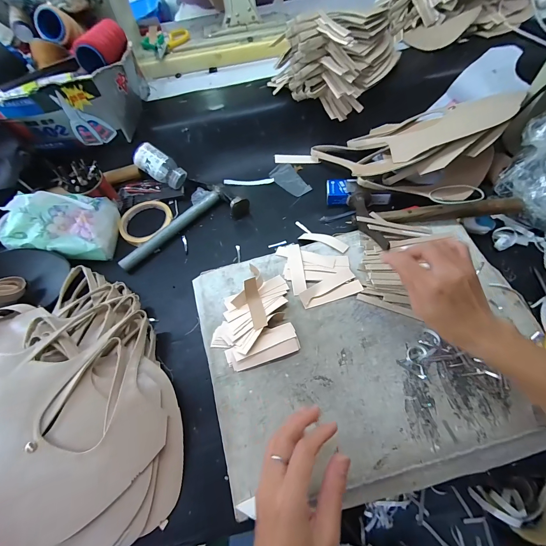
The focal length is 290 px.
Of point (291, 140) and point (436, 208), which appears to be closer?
point (436, 208)

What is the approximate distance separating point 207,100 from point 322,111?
0.766ft

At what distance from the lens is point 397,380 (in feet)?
1.088

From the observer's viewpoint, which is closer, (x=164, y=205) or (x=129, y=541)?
(x=129, y=541)

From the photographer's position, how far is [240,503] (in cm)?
28.5

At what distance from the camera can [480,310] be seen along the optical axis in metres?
0.286

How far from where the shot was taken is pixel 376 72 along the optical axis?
532mm

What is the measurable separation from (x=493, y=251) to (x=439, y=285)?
22.4cm

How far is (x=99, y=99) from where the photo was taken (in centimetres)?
46.1

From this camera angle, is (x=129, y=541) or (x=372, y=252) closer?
(x=129, y=541)

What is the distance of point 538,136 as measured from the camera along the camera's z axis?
403mm

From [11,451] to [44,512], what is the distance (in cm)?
6.9

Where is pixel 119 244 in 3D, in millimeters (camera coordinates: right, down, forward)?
(-270, -49, 502)

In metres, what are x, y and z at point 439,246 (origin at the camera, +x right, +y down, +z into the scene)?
(0.184, -0.029, 0.319)

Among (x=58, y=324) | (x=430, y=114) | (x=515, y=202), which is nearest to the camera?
(x=58, y=324)

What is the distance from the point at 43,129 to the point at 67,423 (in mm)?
458

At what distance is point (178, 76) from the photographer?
642mm

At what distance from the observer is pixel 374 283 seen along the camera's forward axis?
0.387 meters

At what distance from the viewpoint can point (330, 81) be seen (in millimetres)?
508

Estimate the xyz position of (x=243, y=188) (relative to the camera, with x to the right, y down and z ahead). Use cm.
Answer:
(-5.7, -15.9, 54.3)

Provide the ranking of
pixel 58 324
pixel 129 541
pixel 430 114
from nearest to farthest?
pixel 129 541, pixel 58 324, pixel 430 114

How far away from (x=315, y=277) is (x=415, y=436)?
0.215 meters

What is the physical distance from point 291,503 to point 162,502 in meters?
0.175
